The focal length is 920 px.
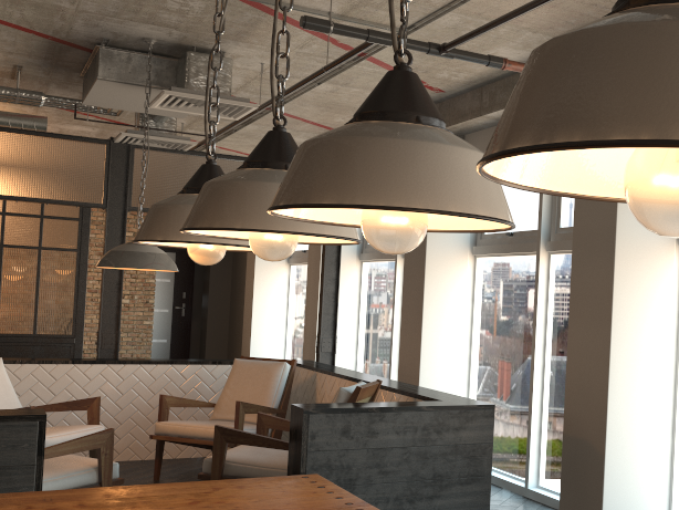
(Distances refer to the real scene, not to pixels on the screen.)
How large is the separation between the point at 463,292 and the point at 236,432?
9.05 feet

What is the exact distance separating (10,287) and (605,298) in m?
6.42

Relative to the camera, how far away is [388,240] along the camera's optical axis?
53.8 inches

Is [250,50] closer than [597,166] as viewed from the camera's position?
No

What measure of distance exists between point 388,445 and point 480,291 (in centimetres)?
283

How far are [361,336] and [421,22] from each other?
214 inches

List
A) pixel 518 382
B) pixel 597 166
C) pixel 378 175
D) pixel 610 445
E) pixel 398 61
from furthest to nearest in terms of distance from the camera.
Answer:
pixel 518 382, pixel 610 445, pixel 398 61, pixel 378 175, pixel 597 166

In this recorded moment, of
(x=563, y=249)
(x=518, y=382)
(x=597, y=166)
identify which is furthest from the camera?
(x=518, y=382)

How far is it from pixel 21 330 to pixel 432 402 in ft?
17.8

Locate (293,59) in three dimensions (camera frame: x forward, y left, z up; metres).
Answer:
(6.88, 0.29, 1.38)

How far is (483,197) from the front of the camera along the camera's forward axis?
1.28 metres

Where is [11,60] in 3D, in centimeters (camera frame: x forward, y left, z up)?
(786, 237, 145)

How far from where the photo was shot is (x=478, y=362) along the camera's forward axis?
25.6 ft

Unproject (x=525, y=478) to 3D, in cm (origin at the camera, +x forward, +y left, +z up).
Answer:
(674, -137, -167)

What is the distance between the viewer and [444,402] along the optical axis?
220 inches

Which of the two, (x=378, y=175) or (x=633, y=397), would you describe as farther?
(x=633, y=397)

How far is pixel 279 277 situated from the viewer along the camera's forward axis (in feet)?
43.2

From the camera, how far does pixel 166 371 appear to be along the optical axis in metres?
8.37

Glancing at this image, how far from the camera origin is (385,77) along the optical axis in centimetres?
140

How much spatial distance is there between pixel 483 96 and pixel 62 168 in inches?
153

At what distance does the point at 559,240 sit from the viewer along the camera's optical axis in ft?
21.9

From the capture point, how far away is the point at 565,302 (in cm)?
655

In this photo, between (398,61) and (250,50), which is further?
(250,50)
